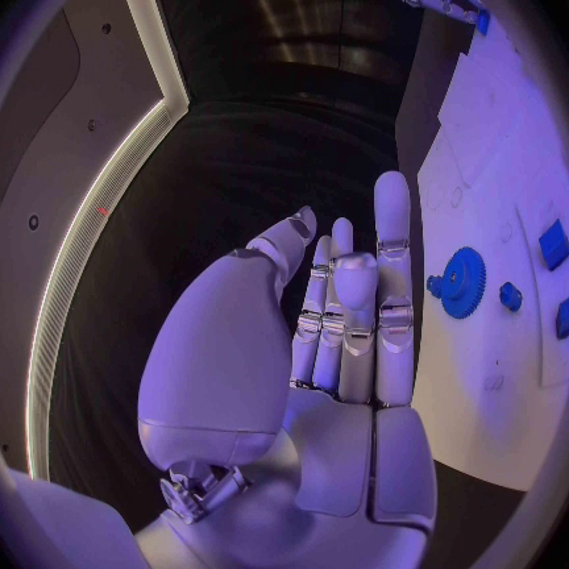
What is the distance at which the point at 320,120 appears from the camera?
91.8cm

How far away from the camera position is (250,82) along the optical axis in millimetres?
967

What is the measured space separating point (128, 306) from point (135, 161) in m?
0.945

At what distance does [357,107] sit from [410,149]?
0.840 meters

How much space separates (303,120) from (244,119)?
1.306ft

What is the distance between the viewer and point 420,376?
0.181 metres

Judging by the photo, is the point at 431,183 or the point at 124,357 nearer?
the point at 431,183

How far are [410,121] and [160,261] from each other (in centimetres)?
105.4

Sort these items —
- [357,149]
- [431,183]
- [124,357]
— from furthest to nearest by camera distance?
[357,149] > [124,357] > [431,183]

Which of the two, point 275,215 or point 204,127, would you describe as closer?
point 275,215

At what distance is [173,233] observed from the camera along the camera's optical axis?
0.775 metres

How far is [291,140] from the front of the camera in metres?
0.879

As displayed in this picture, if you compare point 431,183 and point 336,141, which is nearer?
point 431,183

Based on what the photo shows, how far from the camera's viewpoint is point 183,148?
0.982 m

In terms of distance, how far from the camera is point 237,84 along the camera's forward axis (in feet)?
3.279

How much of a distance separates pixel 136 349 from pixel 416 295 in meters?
0.987

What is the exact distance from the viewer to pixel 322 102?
0.939 meters

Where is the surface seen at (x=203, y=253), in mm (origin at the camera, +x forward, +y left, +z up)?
(726, 349, 107)

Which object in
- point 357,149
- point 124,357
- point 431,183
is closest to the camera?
point 431,183

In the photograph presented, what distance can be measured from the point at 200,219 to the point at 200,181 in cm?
22.4

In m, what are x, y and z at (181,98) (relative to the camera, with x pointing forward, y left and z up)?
(1.075, 0.881, 1.299)

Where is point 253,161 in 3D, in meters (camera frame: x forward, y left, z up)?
(0.855, 0.159, 0.519)

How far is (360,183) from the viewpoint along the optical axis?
762mm
